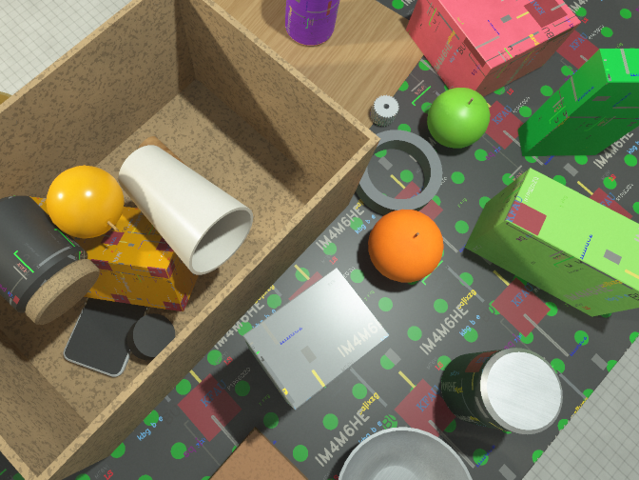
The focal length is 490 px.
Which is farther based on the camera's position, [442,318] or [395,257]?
[442,318]

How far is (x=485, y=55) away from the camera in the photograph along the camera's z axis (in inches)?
22.67

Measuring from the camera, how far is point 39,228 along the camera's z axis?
390mm

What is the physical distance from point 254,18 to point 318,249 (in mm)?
328

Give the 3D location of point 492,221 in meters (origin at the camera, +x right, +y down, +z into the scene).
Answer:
(0.184, -0.020, 0.548)

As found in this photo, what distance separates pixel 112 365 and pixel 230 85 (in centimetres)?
33.5

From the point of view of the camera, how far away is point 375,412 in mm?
539

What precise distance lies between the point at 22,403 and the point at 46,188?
235 mm

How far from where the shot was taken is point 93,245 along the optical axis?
1.462 ft

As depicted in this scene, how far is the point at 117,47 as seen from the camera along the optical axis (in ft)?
1.527

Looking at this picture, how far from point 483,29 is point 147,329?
1.651ft

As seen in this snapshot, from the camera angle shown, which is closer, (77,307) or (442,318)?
(77,307)

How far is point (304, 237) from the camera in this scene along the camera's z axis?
1.632 feet

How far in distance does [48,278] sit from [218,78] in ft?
1.007

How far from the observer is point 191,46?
0.554 m

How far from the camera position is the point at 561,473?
112.8 centimetres

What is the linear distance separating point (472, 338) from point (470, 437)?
4.14 inches

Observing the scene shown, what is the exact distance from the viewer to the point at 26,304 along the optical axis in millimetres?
382

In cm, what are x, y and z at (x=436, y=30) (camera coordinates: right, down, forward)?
(14.3, -25.8, 62.0)

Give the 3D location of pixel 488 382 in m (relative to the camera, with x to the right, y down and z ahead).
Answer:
(0.149, 0.126, 0.452)
